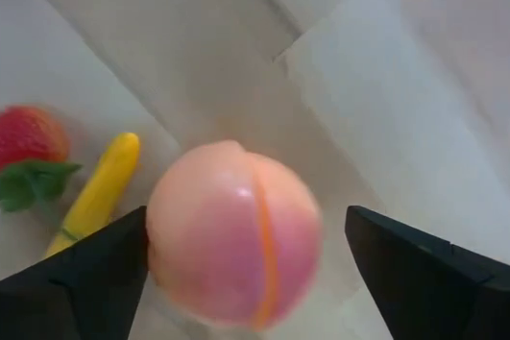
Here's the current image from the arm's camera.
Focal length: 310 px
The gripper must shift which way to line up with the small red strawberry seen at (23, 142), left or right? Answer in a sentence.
The small red strawberry seen at (23, 142) is positioned to the gripper's left.
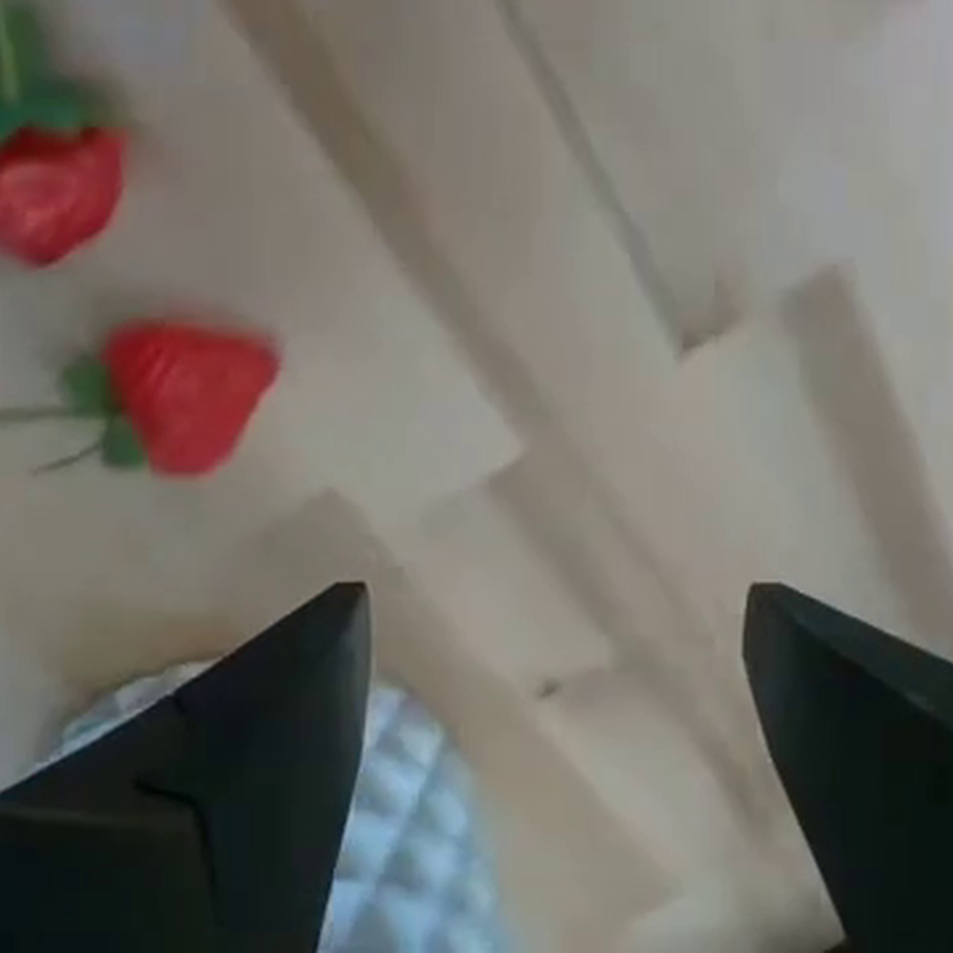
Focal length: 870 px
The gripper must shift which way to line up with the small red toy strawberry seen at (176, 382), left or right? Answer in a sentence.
The small red toy strawberry seen at (176, 382) is positioned to the gripper's left.
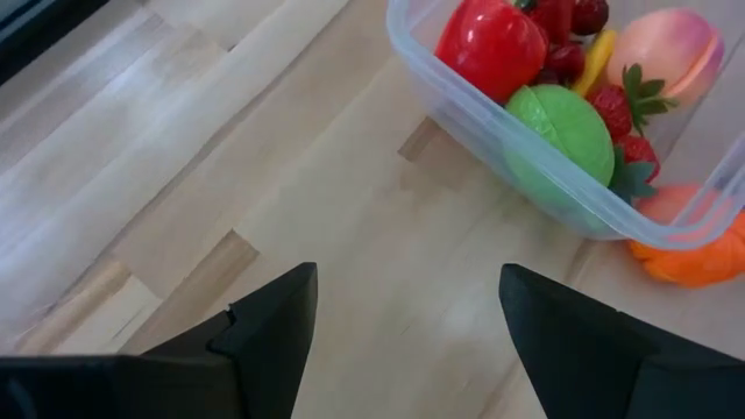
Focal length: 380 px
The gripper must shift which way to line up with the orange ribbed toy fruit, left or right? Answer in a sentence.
The orange ribbed toy fruit is positioned to the gripper's right.
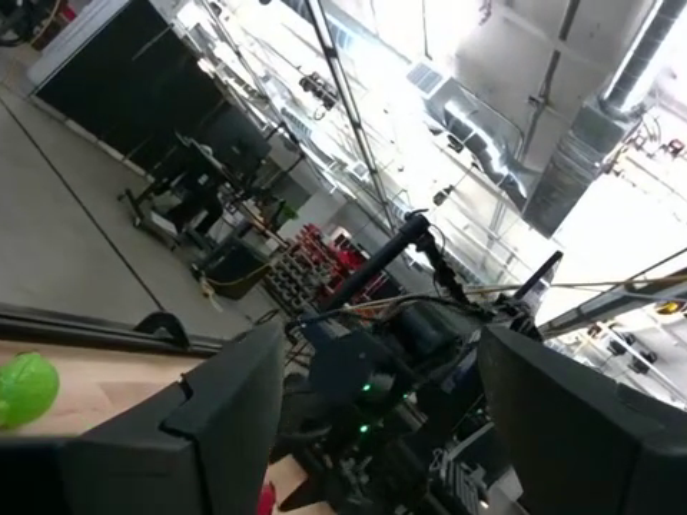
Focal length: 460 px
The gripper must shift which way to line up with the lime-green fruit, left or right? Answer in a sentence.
The lime-green fruit is positioned to the gripper's left.
